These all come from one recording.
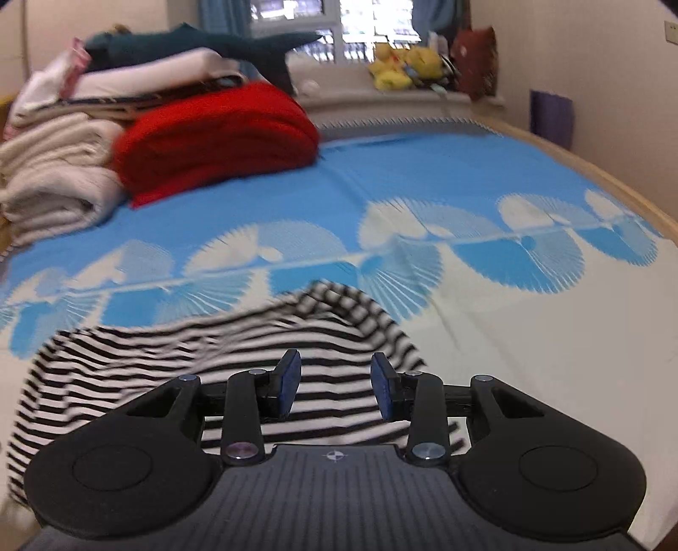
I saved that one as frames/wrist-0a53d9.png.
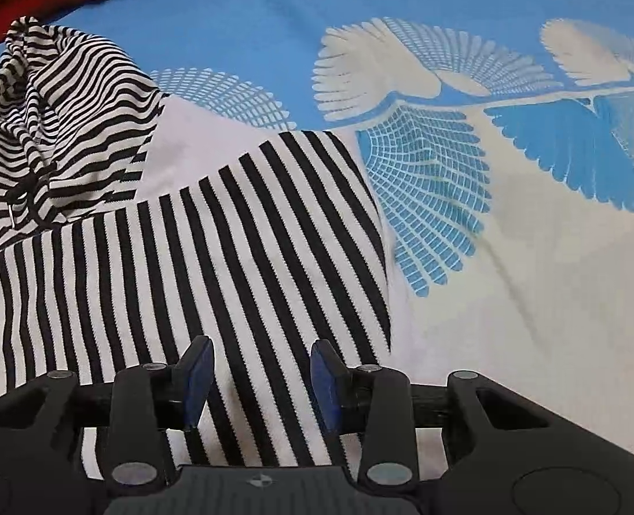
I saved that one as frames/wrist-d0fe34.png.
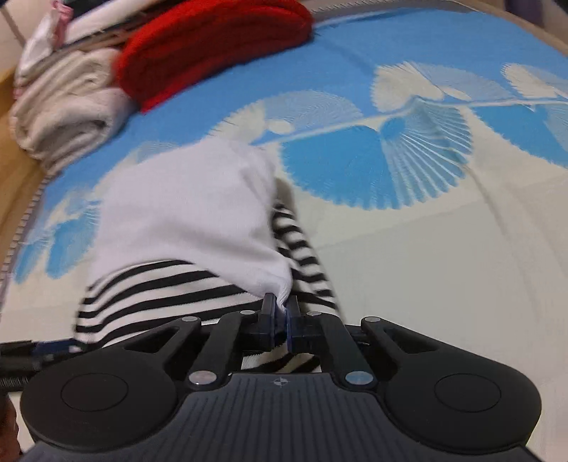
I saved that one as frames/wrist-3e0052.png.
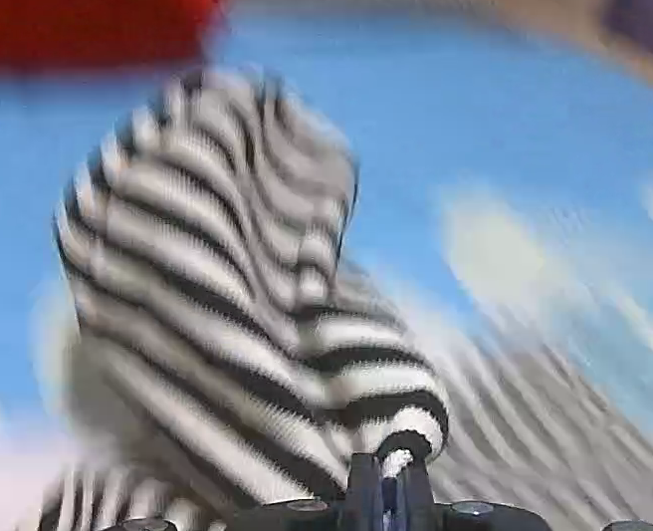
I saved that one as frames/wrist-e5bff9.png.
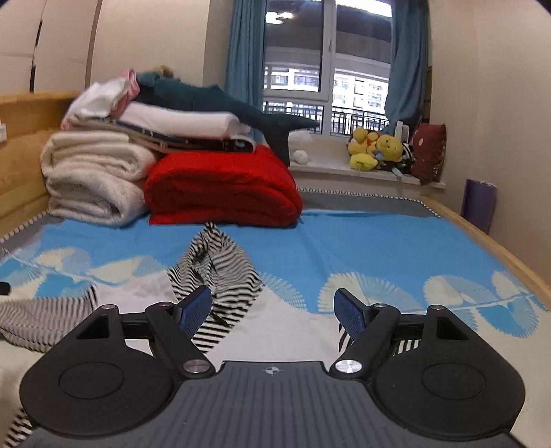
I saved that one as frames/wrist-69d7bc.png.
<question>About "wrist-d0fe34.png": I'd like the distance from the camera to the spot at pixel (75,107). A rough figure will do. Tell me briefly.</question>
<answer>The spot at pixel (75,107) sits about 354 mm away.</answer>
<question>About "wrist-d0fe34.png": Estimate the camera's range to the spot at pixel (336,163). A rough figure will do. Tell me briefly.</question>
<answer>The depth is 275 mm.</answer>
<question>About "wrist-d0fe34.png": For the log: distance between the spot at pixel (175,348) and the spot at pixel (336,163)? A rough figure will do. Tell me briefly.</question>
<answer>It's about 151 mm.</answer>
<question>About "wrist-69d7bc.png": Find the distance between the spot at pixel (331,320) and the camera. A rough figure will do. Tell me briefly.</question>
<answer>Estimated at 501 mm.</answer>
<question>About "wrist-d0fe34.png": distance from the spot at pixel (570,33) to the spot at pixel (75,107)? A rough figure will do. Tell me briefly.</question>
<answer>About 605 mm, straight-line.</answer>
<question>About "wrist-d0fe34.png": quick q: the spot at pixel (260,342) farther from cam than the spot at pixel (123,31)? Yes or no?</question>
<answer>No</answer>
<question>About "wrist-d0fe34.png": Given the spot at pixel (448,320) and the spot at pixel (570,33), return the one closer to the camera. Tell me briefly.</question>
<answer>It looks like the spot at pixel (448,320) is nearer.</answer>
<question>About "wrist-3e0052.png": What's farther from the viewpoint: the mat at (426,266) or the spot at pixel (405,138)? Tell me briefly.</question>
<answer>The spot at pixel (405,138), it's more distant.</answer>
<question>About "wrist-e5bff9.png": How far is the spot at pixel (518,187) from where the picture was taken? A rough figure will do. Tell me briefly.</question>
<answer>I'd estimate 695 mm.</answer>
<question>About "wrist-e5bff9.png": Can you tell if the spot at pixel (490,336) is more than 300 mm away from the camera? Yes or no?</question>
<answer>Yes</answer>
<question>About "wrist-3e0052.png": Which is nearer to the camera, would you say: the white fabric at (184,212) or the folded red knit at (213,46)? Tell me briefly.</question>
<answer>The white fabric is in front.</answer>
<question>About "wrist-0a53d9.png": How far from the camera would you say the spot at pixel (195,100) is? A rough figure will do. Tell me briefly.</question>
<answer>702 mm or so.</answer>
